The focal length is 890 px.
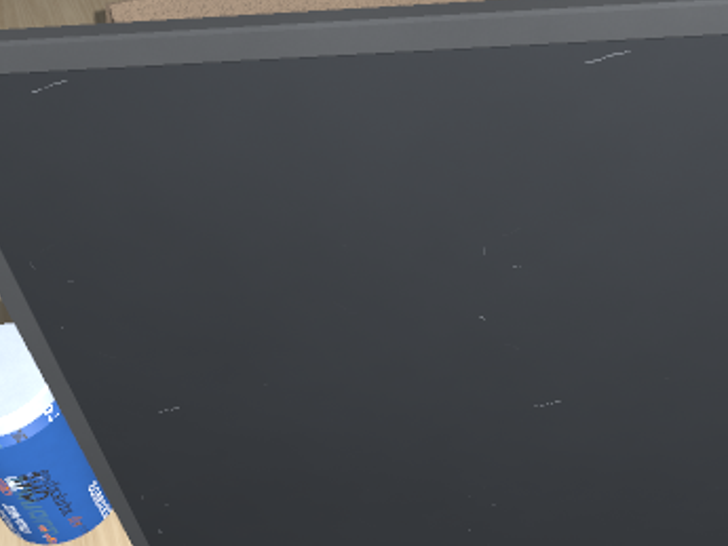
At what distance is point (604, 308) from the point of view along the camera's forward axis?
30.4cm

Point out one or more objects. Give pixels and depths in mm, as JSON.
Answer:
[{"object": "jar", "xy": [13, 437], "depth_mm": 519}, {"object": "monitor", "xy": [526, 334], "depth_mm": 314}]

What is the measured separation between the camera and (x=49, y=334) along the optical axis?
12.54 inches

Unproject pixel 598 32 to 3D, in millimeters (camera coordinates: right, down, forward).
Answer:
(59, -60, 233)

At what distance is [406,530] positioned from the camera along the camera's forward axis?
415 mm

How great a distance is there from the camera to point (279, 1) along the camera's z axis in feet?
3.092

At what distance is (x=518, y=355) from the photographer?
0.322 metres

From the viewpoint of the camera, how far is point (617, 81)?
24.2cm

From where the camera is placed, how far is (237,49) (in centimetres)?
23.7

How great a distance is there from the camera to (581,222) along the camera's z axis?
0.908ft
